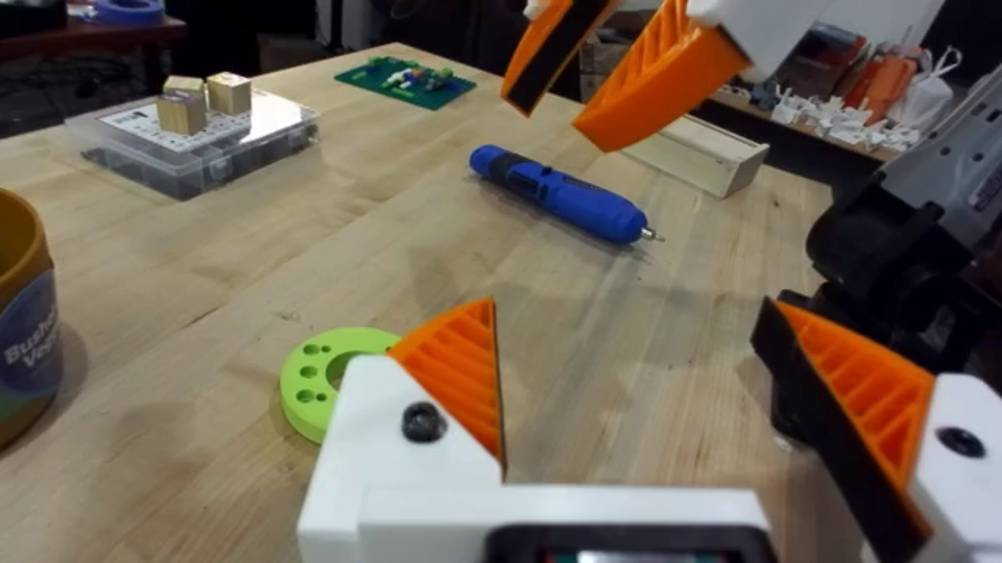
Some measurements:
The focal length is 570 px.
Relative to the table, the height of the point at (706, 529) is 22 centimeters.
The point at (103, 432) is 0 centimeters above the table.
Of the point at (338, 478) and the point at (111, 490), the point at (338, 478) is higher.
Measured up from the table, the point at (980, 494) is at 22 centimeters.
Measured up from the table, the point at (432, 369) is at 20 centimeters.
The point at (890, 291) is 10 centimeters above the table.
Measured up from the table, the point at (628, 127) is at 21 centimeters.
